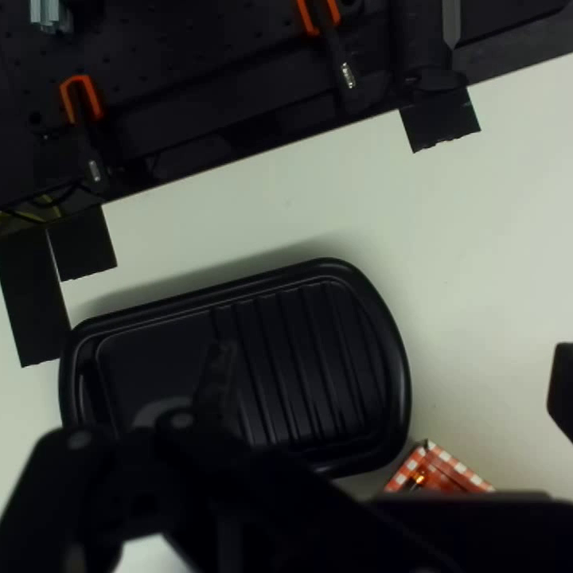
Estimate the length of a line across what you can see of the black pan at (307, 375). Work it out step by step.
True span ~ 25.0 cm
Opposite edges: (85, 320), (410, 383)
Span in pixels = sqrt((410 - 85)**2 + (383 - 320)**2) = 331 px
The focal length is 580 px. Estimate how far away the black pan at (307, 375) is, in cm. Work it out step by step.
Distance = focal length * true span / span in pixels = 580 * 25.0 / 331 = 43.8 cm
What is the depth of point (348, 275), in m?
0.417
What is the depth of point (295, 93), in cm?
49.3
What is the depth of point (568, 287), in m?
0.426
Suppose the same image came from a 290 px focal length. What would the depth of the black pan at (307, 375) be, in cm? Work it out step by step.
Distance = focal length * true span / span in pixels = 290 * 25.0 / 331 = 21.9 cm
